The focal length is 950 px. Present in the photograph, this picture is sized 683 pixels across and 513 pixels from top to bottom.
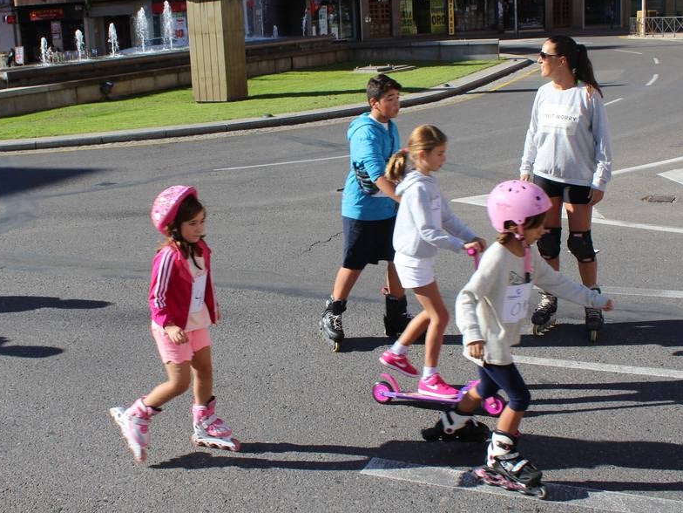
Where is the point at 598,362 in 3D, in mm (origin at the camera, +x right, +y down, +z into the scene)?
(1548, 635, 5752)

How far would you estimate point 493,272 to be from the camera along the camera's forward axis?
421cm

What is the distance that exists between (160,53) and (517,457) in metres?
26.5

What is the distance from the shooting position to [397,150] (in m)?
5.94

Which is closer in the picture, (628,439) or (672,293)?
(628,439)

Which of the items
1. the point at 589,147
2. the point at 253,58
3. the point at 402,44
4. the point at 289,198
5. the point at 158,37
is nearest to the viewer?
the point at 589,147

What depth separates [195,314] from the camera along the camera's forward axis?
15.3ft

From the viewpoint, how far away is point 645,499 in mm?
4102

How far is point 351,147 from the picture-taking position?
227 inches

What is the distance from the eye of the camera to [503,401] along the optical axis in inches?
200

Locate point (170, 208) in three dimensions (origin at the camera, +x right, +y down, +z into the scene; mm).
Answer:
(-796, -226, 4435)

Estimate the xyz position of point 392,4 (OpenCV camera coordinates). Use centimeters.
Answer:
(366, -1806, 6787)

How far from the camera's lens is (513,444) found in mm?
4222

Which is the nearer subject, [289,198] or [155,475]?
[155,475]

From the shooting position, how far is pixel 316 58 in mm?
34729

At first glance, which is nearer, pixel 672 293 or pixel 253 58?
pixel 672 293

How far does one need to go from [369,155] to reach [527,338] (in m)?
1.65

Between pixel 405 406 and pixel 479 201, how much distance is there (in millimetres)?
5718

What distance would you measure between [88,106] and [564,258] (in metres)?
18.0

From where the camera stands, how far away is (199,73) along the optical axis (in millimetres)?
22432

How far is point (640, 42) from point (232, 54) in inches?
1176

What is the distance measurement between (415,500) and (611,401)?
151cm

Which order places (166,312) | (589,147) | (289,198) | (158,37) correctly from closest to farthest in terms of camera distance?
(166,312)
(589,147)
(289,198)
(158,37)
